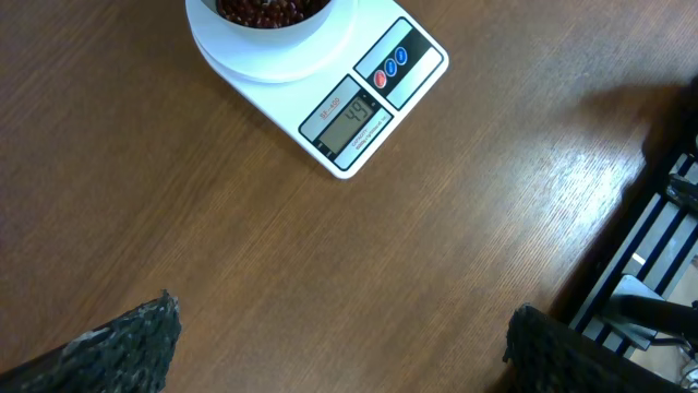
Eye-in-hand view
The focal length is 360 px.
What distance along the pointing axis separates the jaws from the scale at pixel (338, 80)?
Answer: about 25.0 cm
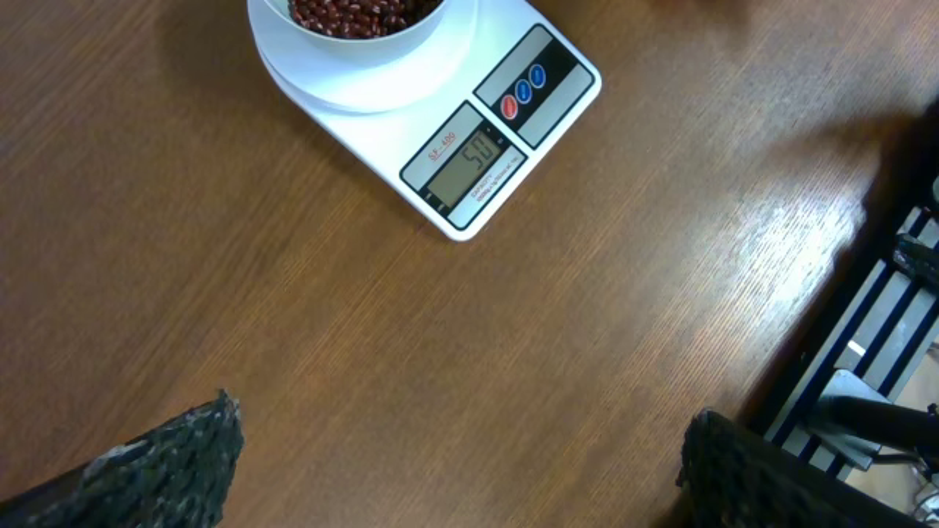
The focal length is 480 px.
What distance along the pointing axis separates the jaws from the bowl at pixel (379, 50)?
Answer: about 22.0 cm
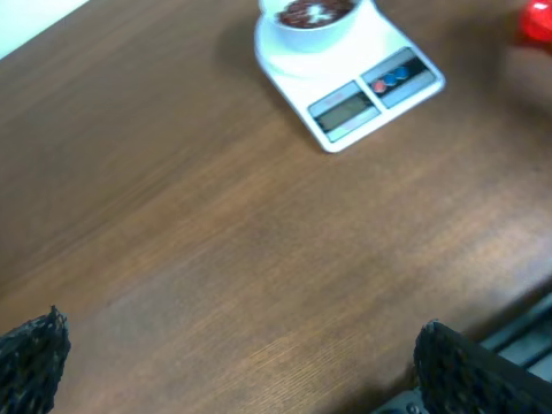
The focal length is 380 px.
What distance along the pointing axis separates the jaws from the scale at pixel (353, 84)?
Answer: about 37.7 cm
